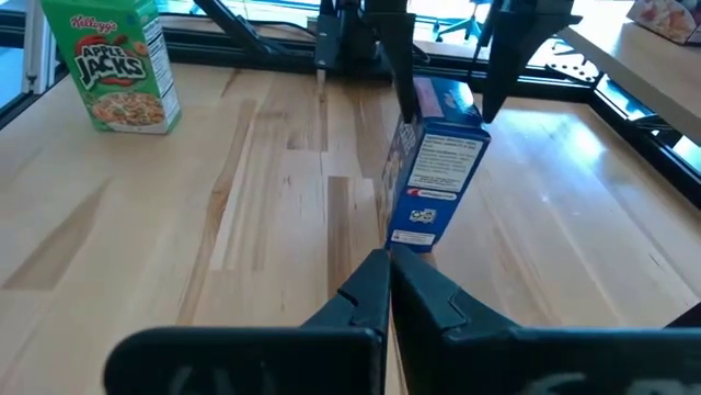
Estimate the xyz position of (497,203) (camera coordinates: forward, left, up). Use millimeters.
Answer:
(354, -140, -7)

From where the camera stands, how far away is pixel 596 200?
1.242 ft

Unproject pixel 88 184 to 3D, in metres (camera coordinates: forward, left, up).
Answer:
(0.304, 0.233, 0.010)

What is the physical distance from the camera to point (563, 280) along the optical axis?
0.29 metres

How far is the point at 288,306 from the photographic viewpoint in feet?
0.81

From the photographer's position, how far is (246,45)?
1.563 ft

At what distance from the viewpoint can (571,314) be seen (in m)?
0.27

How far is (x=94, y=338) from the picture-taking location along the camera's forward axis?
215 mm

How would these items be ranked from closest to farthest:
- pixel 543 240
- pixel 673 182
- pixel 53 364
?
1. pixel 53 364
2. pixel 543 240
3. pixel 673 182

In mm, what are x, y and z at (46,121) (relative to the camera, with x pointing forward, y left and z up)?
(359, 318, 77)

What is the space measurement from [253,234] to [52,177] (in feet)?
0.61

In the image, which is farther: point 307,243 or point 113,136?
point 113,136

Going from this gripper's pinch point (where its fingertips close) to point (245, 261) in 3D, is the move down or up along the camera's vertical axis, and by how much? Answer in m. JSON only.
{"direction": "down", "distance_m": 0.030}

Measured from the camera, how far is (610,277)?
303 mm

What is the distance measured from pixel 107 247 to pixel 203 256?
7.0cm

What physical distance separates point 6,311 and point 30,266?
3.4cm

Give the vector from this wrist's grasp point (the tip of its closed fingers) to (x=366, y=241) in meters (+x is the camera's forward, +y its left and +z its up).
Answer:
(0.188, 0.003, -0.019)

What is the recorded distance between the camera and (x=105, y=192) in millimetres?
300

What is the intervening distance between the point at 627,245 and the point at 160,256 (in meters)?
0.41

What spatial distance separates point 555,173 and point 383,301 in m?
0.41

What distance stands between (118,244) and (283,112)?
0.23 meters

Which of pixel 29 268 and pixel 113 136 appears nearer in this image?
pixel 29 268

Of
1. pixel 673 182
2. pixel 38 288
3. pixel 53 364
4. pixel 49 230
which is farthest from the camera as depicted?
pixel 673 182

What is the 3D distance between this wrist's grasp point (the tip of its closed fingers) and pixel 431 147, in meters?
0.13

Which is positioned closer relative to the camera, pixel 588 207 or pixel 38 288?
pixel 38 288

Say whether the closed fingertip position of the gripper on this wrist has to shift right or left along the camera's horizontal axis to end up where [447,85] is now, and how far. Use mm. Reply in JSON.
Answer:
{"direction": "right", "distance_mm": 53}

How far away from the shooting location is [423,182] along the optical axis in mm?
240
